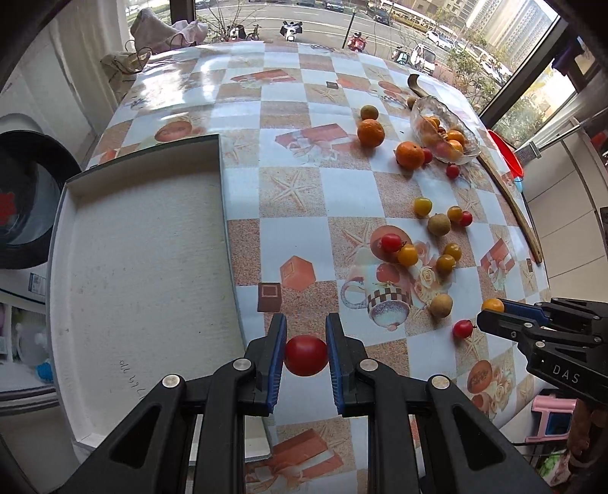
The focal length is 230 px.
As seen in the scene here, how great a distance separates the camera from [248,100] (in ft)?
0.879

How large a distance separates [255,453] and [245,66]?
52.0 cm

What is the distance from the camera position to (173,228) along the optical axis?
0.195 metres

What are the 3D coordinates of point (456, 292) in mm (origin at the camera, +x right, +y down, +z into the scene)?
(175, 38, 230)

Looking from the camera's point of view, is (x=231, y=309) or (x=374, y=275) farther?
(x=374, y=275)

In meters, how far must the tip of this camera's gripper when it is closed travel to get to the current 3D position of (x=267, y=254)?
0.093

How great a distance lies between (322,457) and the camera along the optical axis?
15.5cm

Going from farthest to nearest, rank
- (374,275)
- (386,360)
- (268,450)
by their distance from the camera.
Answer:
(374,275), (386,360), (268,450)

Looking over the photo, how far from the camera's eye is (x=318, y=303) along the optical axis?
0.663ft

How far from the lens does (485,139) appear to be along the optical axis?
360 millimetres

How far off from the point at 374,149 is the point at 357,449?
34.1 cm

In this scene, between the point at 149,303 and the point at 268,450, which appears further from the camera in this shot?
the point at 149,303

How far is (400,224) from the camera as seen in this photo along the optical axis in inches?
9.56

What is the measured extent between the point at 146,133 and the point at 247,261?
0.779 feet

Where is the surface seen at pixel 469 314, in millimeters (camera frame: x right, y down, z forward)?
(194, 65, 225)

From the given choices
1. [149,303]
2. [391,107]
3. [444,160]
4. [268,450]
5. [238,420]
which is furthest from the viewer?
[391,107]

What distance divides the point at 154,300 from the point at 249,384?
150mm

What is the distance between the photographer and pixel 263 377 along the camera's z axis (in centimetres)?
7.3

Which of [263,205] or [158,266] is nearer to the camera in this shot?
[158,266]

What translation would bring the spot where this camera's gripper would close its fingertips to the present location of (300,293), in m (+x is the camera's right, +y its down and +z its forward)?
(-0.005, -0.005, 0.071)

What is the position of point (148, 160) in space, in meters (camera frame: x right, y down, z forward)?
(-0.171, -0.108, 0.196)

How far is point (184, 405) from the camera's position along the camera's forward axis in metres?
0.060

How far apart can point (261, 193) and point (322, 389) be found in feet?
0.629

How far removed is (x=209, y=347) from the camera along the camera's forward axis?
6.74 inches

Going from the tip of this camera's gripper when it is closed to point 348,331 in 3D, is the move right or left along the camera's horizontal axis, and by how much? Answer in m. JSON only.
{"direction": "right", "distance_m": 0.037}

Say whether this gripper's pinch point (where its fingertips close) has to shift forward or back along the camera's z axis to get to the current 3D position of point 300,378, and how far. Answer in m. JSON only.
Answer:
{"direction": "forward", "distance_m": 0.049}

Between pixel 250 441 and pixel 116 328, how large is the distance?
15.5 cm
